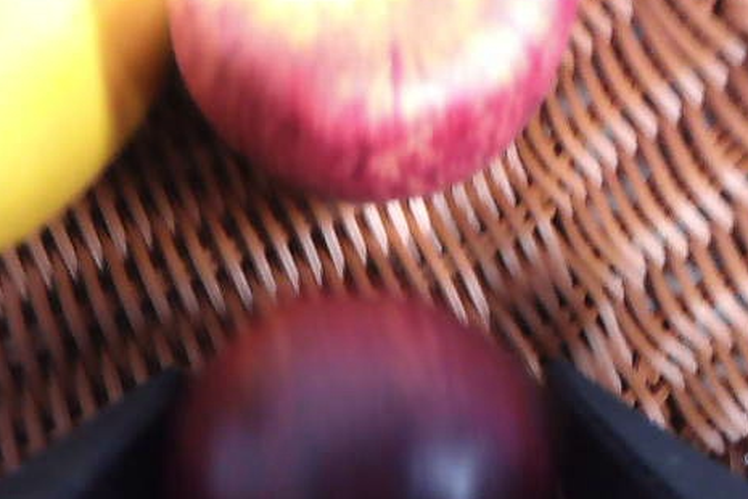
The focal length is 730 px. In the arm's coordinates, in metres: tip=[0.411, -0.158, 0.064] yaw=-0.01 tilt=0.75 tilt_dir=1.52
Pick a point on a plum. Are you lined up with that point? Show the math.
Plum: at (364, 451)
Spot straight below the gripper: (373, 384)
Offset right in the picture ≈ -0.002 m
Offset up in the picture ≈ -0.014 m
Picture right, in the arm's axes = (cos(yaw), sin(yaw)) = (cos(-0.01), sin(-0.01)) = (1.000, -0.010)
Picture up, in the arm's axes = (-sin(yaw), cos(yaw)) = (0.010, 1.000)
Move = offset right × picture right + offset up × picture up = -0.002 × (1.000, -0.010) + (-0.014) × (0.010, 1.000) = (-0.002, -0.014) m
New position = tip + move = (0.411, -0.158) + (-0.002, -0.014) = (0.409, -0.172) m
Length of the move = √((-0.002)² + (-0.014)²) = 0.014 m
Lined up (within 0.02 m)? 0.014 < 0.02, so yes
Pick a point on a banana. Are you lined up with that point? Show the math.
Banana: at (4, 95)
Spot straight below the gripper: (373, 384)
Offset right in the picture ≈ -0.053 m
Offset up in the picture ≈ 0.035 m
Picture right, in the arm's axes = (cos(yaw), sin(yaw)) = (cos(-0.01), sin(-0.01)) = (1.000, -0.010)
Picture up, in the arm's axes = (-sin(yaw), cos(yaw)) = (0.010, 1.000)
Move = offset right × picture right + offset up × picture up = -0.053 × (1.000, -0.010) + 0.035 × (0.010, 1.000) = (-0.053, 0.036) m
New position = tip + move = (0.411, -0.158) + (-0.053, 0.036) = (0.358, -0.122) m
Length of the move = √((-0.053)² + 0.036²) = 0.064 m
Lined up (within 0.02 m)? 0.064 ≥ 0.02, so no
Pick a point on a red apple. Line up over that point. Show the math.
Red apple: at (372, 0)
Spot straight below the gripper: (373, 384)
Offset right in the picture ≈ 0.000 m
Offset up in the picture ≈ 0.047 m
Picture right, in the arm's axes = (cos(yaw), sin(yaw)) = (cos(-0.01), sin(-0.01)) = (1.000, -0.010)
Picture up, in the arm's axes = (-sin(yaw), cos(yaw)) = (0.010, 1.000)
Move = offset right × picture right + offset up × picture up = 0.000 × (1.000, -0.010) + 0.047 × (0.010, 1.000) = (0.000, 0.047) m
New position = tip + move = (0.411, -0.158) + (0.000, 0.047) = (0.411, -0.111) m
Length of the move = √(0.000² + 0.047²) = 0.047 m
Lined up before the move (within 0.02 m)? 0.047 ≥ 0.02, so no
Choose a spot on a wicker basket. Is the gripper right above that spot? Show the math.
Wicker basket: at (678, 192)
Spot straight below the gripper: (373, 384)
Offset right in the picture ≈ 0.058 m
Offset up in the picture ≈ 0.035 m
Picture right, in the arm's axes = (cos(yaw), sin(yaw)) = (cos(-0.01), sin(-0.01)) = (1.000, -0.010)
Picture up, in the arm's axes = (-sin(yaw), cos(yaw)) = (0.010, 1.000)
Move = offset right × picture right + offset up × picture up = 0.058 × (1.000, -0.010) + 0.035 × (0.010, 1.000) = (0.058, 0.034) m
New position = tip + move = (0.411, -0.158) + (0.058, 0.034) = (0.469, -0.124) m
Length of the move = √(0.058² + 0.034²) = 0.067 m
Lined up (within 0.02 m)? 0.067 ≥ 0.02, so no
